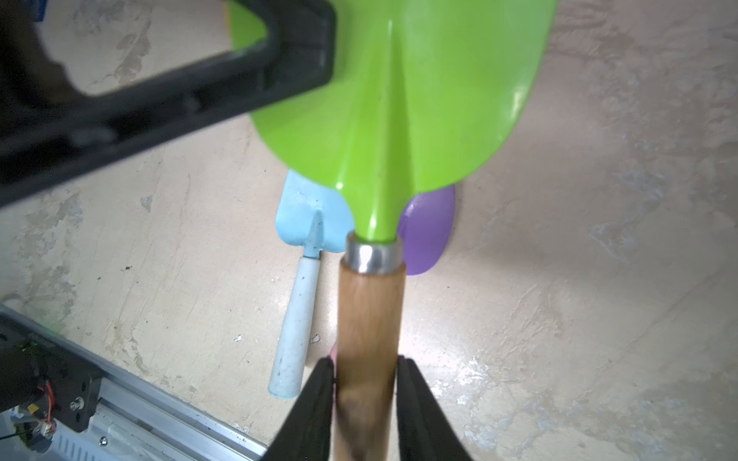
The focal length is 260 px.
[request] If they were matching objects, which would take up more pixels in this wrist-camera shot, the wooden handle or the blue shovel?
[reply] the wooden handle
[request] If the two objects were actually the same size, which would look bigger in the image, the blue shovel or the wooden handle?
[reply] the wooden handle
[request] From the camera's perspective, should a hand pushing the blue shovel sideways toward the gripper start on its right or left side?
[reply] left
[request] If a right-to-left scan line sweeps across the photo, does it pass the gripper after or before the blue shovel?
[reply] before
